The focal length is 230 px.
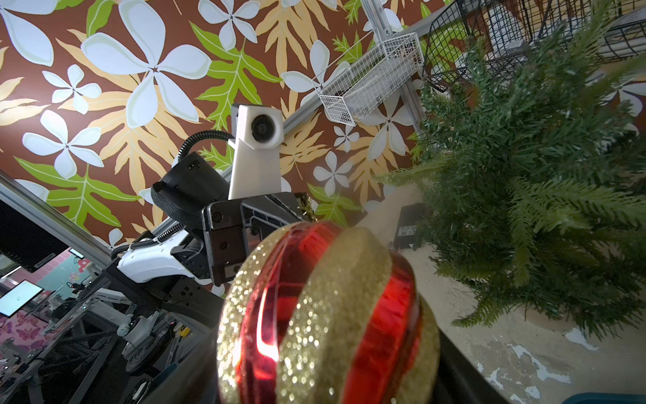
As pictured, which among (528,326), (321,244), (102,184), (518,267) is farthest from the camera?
(102,184)

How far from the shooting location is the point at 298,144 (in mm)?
737

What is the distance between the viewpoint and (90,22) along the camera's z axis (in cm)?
50.8

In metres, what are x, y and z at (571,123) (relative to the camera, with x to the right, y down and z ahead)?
(0.209, -0.061, 0.189)

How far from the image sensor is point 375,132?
2.686 feet

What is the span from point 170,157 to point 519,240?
0.74m

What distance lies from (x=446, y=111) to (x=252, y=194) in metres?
0.23

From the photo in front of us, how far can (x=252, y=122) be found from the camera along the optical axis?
0.604 feet

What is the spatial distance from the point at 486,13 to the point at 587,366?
0.58 metres

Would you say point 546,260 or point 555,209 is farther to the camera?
point 546,260

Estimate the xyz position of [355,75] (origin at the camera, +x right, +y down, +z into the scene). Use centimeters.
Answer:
(10.8, -37.0, 71.5)

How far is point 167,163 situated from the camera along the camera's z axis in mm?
626

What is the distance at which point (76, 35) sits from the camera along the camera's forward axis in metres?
0.51

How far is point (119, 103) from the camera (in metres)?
0.56

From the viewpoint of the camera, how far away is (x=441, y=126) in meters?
0.27

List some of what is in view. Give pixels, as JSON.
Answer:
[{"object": "monitor", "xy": [21, 296]}]

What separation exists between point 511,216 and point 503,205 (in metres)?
0.03

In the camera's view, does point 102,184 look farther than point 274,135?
Yes
